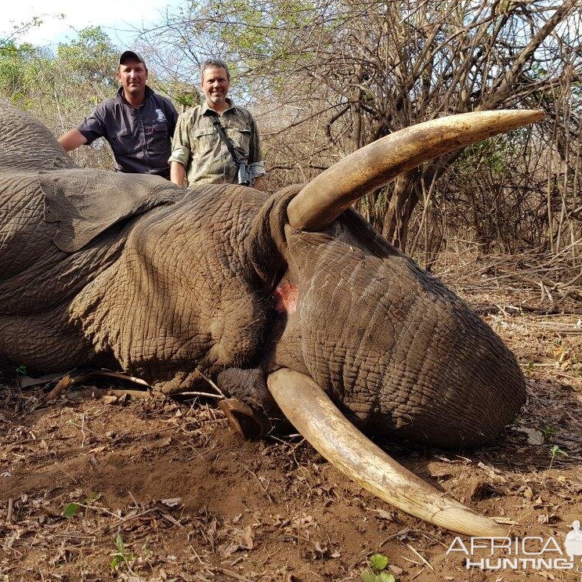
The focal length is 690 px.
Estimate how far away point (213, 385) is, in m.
3.04
